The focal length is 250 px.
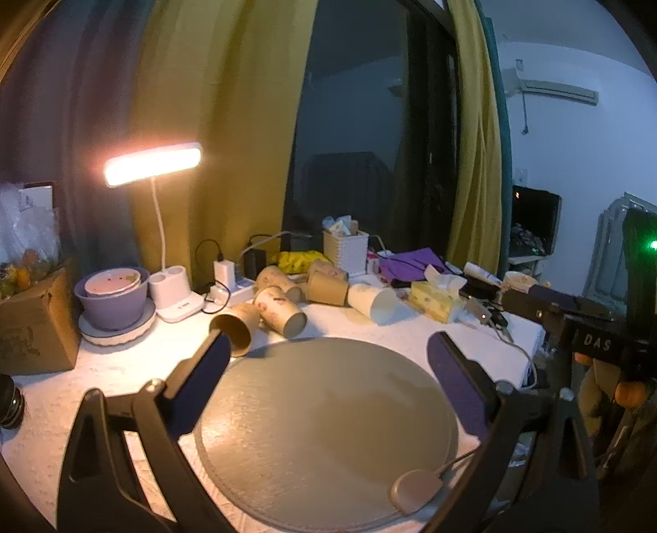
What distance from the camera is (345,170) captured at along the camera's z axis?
93.3 centimetres

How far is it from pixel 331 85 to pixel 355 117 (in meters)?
0.18

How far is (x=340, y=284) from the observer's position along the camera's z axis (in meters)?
0.52

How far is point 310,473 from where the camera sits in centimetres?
18.1

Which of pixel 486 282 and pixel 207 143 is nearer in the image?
pixel 207 143

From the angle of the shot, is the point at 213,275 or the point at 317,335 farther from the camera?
the point at 213,275

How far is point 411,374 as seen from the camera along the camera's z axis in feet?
1.08

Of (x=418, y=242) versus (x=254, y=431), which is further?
(x=418, y=242)

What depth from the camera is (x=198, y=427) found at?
0.21 metres

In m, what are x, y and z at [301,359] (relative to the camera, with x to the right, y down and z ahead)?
(-0.038, 0.143, 0.360)

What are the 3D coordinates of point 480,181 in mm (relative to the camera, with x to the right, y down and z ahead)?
(750, -409, 1014)

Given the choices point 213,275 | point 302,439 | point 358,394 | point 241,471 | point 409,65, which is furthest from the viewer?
point 409,65

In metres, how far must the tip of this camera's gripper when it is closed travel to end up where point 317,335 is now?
0.31

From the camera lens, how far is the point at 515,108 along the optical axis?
4.674 ft

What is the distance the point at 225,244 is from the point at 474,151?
1.15 metres

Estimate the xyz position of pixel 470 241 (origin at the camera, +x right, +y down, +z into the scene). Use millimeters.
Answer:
(716, -120, 1099)

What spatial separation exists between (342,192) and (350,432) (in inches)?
34.00

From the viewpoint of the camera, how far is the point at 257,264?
0.56 m

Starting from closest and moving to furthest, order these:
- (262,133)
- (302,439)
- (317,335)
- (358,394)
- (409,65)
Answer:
(302,439) → (358,394) → (317,335) → (262,133) → (409,65)

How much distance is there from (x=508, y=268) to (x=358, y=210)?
86.6cm

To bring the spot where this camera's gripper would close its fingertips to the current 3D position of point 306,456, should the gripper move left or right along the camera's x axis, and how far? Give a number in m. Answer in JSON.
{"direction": "left", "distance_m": 0.020}

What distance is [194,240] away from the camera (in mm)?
492

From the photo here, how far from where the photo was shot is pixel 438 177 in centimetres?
110.6

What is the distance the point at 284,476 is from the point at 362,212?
3.334ft

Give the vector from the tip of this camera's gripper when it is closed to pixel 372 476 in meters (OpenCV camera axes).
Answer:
(0.045, 0.172, 0.048)

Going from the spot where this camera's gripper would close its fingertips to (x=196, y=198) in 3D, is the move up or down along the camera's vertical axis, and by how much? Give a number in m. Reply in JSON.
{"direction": "up", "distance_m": 0.175}

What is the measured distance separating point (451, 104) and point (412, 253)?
899 mm
